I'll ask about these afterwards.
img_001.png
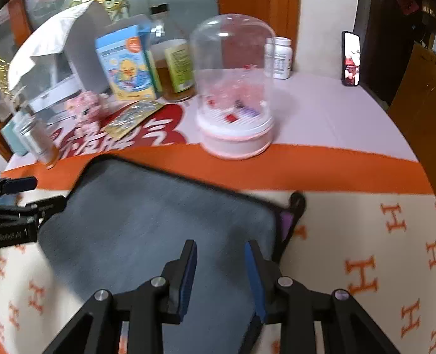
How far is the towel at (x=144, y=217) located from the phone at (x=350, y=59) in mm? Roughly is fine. approximately 579 millimetres
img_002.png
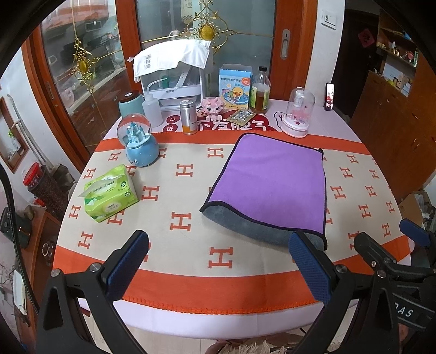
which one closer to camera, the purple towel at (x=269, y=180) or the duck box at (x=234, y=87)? the purple towel
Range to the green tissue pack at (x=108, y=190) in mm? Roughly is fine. approximately 335 millimetres
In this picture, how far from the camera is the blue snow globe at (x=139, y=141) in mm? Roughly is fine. approximately 414 millimetres
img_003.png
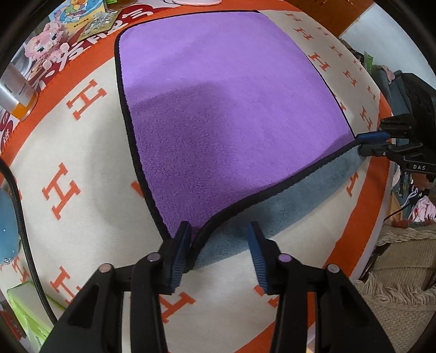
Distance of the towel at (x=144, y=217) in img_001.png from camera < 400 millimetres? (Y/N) Y
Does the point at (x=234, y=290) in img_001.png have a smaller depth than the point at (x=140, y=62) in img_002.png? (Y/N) Y
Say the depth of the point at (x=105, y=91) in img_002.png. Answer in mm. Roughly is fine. approximately 740 millimetres
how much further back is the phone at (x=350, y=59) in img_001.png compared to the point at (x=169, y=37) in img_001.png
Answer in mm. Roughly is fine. approximately 89 millimetres
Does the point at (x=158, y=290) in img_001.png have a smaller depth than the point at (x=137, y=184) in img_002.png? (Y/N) Y
